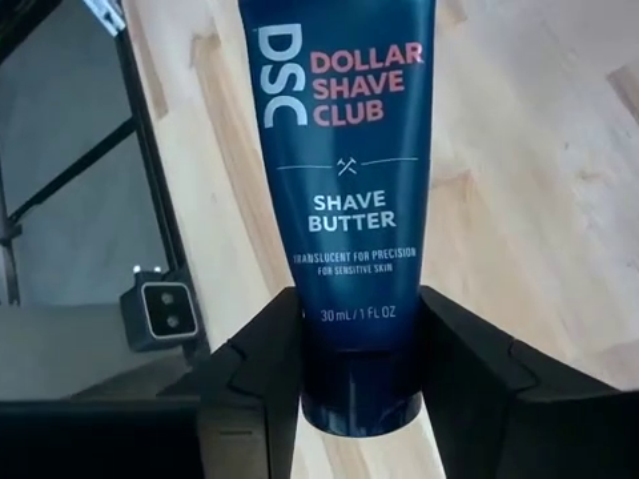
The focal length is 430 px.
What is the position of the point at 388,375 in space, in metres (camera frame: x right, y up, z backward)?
(0.014, -0.028, -0.091)

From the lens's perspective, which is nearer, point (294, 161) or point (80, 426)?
point (80, 426)

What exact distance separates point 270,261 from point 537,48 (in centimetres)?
22.5

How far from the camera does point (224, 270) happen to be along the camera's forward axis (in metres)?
0.347

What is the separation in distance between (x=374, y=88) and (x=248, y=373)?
6.4 cm

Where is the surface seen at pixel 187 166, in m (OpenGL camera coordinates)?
(-0.116, 0.064, -0.382)

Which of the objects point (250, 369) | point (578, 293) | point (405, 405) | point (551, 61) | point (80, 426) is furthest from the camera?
point (551, 61)

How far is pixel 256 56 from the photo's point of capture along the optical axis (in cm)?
9.8

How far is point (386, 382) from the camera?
0.091m

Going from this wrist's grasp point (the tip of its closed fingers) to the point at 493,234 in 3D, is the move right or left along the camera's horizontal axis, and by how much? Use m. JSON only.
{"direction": "right", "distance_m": 0.092}

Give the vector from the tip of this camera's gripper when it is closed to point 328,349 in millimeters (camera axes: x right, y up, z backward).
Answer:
(-10, -5, 18)

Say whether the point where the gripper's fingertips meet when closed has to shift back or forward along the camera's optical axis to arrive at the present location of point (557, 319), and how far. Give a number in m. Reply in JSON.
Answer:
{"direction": "forward", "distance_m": 0.127}

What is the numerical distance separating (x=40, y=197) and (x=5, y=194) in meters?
0.295

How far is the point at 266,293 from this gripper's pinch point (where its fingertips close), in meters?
0.223

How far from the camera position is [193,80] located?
0.393 metres

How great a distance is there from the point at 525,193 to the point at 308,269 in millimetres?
205

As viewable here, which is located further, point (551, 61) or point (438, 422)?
point (551, 61)

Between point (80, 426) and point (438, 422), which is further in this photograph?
point (438, 422)

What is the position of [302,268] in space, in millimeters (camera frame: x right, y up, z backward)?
(-4, -6, -93)

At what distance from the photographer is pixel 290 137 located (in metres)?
0.095

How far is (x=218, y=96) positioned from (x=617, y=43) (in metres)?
0.289

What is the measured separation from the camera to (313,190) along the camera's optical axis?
93mm

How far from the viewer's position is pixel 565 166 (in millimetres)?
245

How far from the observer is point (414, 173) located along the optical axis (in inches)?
3.69

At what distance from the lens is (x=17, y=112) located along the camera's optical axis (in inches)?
86.59

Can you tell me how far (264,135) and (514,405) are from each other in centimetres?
7.2

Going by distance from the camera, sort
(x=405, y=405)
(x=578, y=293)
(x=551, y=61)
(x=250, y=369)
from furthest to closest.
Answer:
1. (x=551, y=61)
2. (x=578, y=293)
3. (x=405, y=405)
4. (x=250, y=369)
